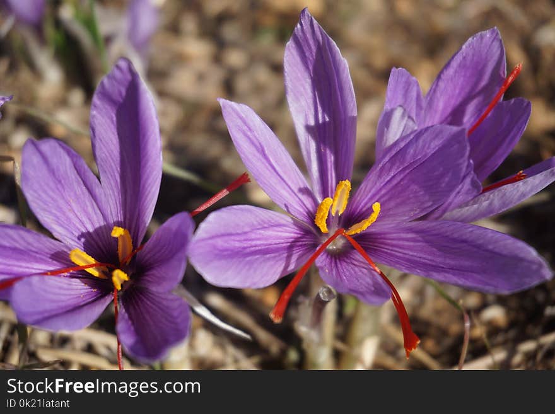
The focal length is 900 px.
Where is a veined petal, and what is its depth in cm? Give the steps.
Pixel: (321, 105)
Edge pixels: (306, 9), (333, 192)
Span in pixels = sqrt((333 - 306)**2 + (192 - 9)**2) = 185 px
Physical span ~ 3.4 cm
Distance from the camera = focal length * physical span / span in pixels = 900 * 3.4 / 185 = 16.5 cm
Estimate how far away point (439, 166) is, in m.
0.153
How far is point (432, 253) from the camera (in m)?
0.156
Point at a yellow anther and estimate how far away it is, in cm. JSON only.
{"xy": [86, 261], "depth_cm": 15.7}
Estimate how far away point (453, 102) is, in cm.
17.0
